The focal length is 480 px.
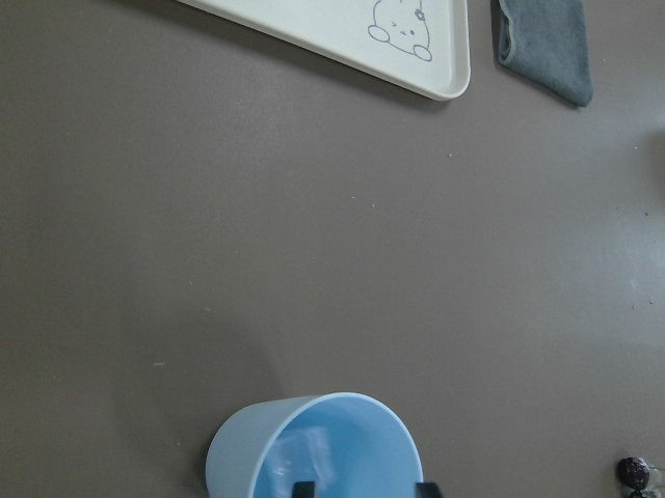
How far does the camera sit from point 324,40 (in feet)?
1.054

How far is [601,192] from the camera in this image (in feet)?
1.525

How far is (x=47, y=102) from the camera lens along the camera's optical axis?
0.229 metres

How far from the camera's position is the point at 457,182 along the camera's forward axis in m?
0.364

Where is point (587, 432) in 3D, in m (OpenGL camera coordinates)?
(0.205, -0.145, -0.387)

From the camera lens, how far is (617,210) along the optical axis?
475mm

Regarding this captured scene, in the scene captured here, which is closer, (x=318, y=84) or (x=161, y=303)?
(x=161, y=303)

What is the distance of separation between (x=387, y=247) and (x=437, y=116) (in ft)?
0.391

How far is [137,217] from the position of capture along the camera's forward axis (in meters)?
0.241

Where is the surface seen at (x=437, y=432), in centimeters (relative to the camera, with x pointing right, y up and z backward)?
(6.7, -11.6, -31.0)

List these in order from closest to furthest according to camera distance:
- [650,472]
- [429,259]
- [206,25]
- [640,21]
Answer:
[206,25] < [429,259] < [650,472] < [640,21]

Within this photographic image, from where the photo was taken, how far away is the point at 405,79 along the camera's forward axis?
1.120 feet

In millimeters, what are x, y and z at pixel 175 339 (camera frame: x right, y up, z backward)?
(-78, -44, -239)

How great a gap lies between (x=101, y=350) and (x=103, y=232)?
55 mm

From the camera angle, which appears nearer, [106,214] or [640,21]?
[106,214]

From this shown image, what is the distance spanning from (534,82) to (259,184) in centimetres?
30.3

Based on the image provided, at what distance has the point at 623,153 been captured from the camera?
0.502 metres

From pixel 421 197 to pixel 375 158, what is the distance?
0.146ft

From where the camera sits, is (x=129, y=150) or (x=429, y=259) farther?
(x=429, y=259)

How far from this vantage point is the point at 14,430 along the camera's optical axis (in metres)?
0.199

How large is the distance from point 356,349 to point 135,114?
17.9 centimetres

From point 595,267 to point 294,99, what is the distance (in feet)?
1.029

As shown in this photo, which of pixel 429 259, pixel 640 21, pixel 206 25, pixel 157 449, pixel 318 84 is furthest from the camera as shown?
pixel 640 21
